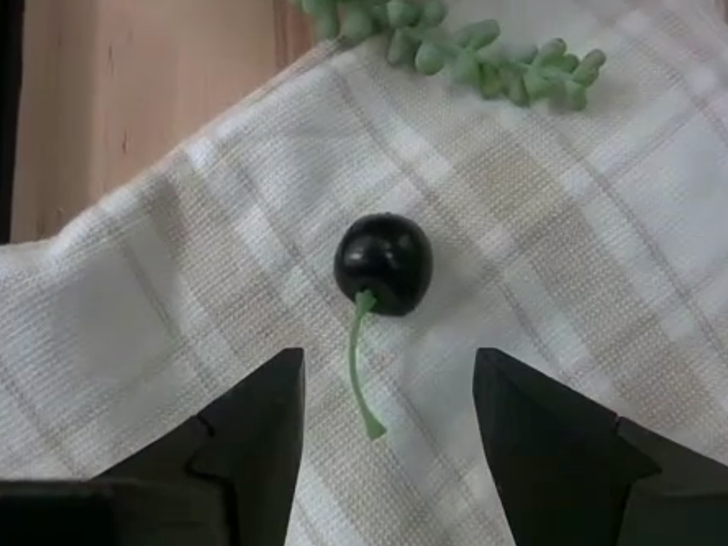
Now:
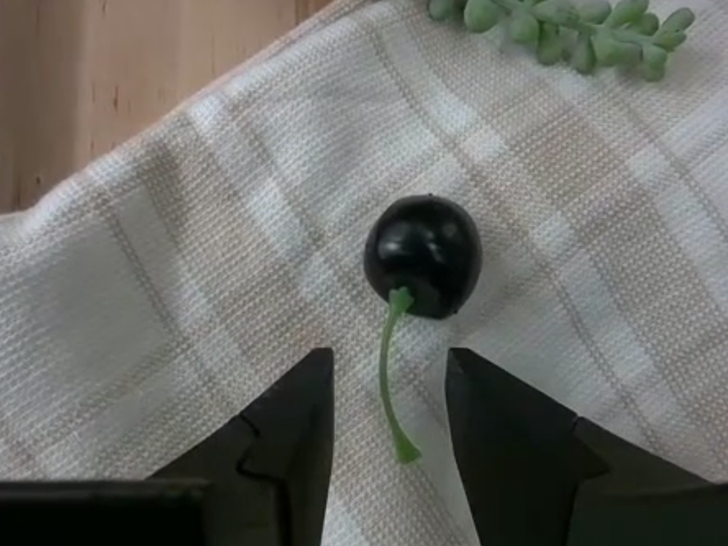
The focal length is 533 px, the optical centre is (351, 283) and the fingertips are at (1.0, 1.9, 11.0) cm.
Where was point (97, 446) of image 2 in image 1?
[113, 433]
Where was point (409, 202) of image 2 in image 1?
[369, 219]
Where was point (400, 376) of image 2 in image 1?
[369, 367]
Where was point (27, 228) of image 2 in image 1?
[52, 252]
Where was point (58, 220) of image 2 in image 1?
[78, 245]
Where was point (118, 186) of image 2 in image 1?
[128, 215]
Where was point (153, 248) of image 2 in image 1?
[157, 266]
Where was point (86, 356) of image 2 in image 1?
[103, 357]
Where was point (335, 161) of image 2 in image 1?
[309, 188]
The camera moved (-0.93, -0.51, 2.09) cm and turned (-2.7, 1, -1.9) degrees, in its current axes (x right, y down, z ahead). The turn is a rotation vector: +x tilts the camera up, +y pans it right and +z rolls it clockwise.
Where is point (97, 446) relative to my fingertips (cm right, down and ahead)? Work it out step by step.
In image 1: (113, 433)
Lens distortion: small
Without the rotation = (113, 433) rotated by (2.7, -1, 1.9) degrees = (100, 399)
Shift in y = 399 - 446 = -47 px
Pixels from centre = 399 - 283 = 116 px
Depth = (focal length * move down - pixels from centre * move ahead) / shift = (533 * (-0.51) - 116 * 2.09) / (-47) = (-271.83 - 242.44) / (-47) = -514.27 / (-47) = 10.9 cm
Right of the camera = (x - centre x) * depth / focal length = (97 - 351) * 10.9 / 533 = -5.2 cm
Down from the camera = (y - centre y) * depth / focal length = (446 - 283) * 10.9 / 533 = 3.3 cm
From the fingertips = (right, down, depth) - fingertips = (-5.2, 3.3, 10.9) - (1.0, 1.9, 11.0) = (-6.2, 1.4, -0.1) cm
Is that point where the fingertips would close? no
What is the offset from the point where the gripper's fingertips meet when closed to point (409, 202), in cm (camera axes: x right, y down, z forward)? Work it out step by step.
In image 1: (369, 219)
Lens distortion: small
Without the rotation = (369, 219) rotated by (2.7, -1, 1.9) degrees = (362, 194)
Shift in x = 362 - 409 = -47 px
Pixels from centre = 362 - 351 = 11 px
Depth = (focal length * move right - pixels from centre * move ahead) / shift = (533 * (-0.93) - 11 * 2.09) / (-47) = (-495.69 - 22.99) / (-47) = -518.68 / (-47) = 11.0 cm
Right of the camera = (x - centre x) * depth / focal length = (409 - 351) * 11.0 / 533 = 1.2 cm
Down from the camera = (y - centre y) * depth / focal length = (202 - 283) * 11.0 / 533 = -1.7 cm
From the fingertips = (right, down, depth) - fingertips = (1.2, -1.7, 11.0) - (1.0, 1.9, 11.0) = (0.2, -3.6, 0.0) cm
Is that point where the fingertips would close? no
